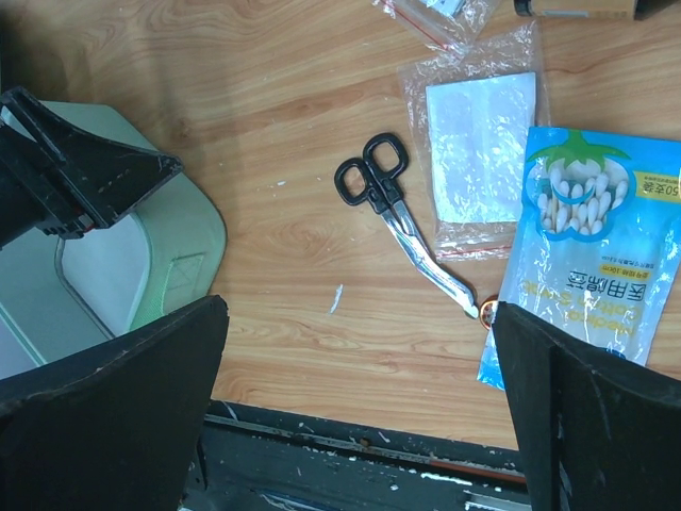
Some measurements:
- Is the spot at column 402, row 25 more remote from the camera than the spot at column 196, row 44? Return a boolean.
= false
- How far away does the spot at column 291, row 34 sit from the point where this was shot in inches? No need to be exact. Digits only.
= 14
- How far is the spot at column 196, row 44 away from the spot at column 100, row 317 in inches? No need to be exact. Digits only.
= 13
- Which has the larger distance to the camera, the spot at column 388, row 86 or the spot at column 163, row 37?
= spot at column 163, row 37
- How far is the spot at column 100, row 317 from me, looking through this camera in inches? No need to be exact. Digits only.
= 22
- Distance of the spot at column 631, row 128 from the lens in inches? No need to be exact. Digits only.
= 9
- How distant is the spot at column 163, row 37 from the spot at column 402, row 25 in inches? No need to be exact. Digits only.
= 9
